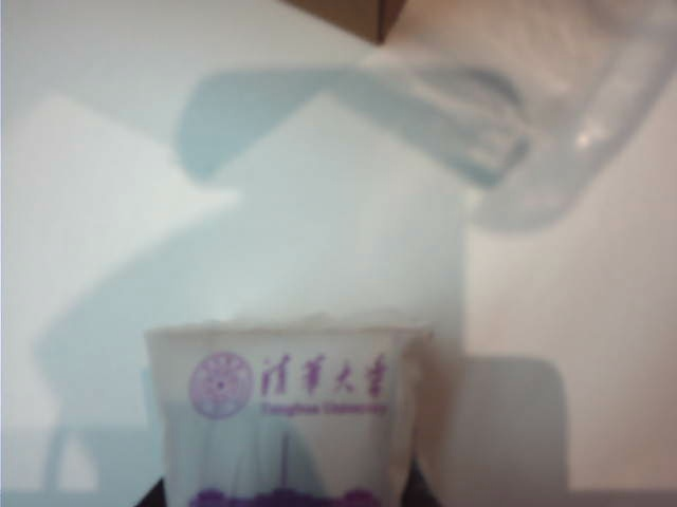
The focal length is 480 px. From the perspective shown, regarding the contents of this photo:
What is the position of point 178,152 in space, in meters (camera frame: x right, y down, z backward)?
(-0.040, -0.024, -0.114)

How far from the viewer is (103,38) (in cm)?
11.6

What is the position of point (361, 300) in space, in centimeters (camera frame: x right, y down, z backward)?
(0.3, 1.1, -11.0)

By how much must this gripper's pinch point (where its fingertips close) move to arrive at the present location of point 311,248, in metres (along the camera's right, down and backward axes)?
(0.001, -0.039, -0.016)

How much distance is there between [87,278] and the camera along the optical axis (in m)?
0.112

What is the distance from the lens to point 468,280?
0.362 feet

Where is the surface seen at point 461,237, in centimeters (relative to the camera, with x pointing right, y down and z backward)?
(2.6, -0.4, -11.1)

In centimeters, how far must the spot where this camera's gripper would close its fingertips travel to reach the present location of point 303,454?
1.9

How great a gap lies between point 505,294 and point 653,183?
0.043 metres

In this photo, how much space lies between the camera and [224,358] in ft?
0.258

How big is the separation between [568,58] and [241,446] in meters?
0.111

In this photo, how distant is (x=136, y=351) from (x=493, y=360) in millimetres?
81

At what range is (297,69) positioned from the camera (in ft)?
0.378

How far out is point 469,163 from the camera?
113 mm

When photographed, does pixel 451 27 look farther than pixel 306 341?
Yes

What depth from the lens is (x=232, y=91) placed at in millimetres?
115

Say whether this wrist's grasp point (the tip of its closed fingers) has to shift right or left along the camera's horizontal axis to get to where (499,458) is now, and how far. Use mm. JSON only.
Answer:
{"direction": "right", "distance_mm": 43}

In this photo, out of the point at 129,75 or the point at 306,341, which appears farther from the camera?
the point at 129,75

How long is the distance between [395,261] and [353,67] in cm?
4.8

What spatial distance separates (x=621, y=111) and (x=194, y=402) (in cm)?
11.2

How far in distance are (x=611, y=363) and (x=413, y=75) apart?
81 millimetres

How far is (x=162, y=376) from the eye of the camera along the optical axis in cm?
7.8

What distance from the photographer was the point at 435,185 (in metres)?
0.113
